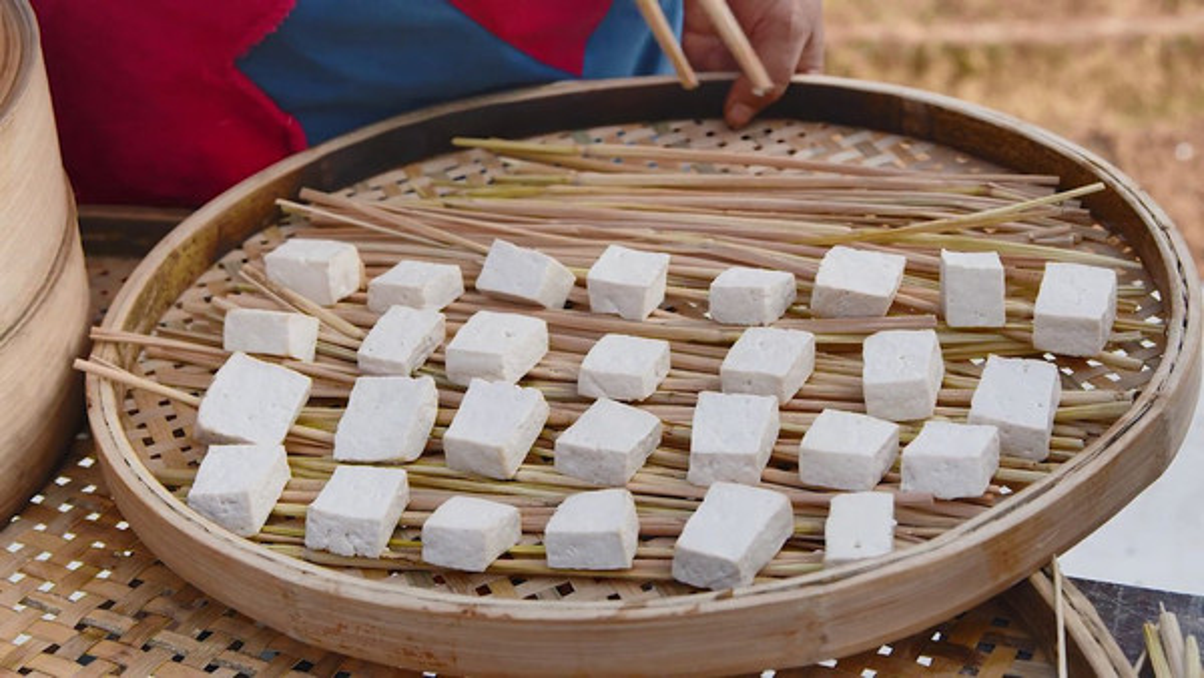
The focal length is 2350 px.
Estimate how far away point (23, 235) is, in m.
1.096
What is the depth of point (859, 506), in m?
1.000
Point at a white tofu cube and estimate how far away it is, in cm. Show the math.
Location: (731, 536)
Edges: (675, 578), (785, 496)
Size in the image = sqrt((785 - 675)**2 + (578 - 496)**2) = 137 px
Physical size ~ 5.8 cm
Distance from the camera = focal length * physical size / size in the image = 2350 * 5.8 / 137 = 99.5 cm
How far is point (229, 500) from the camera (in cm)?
104.4
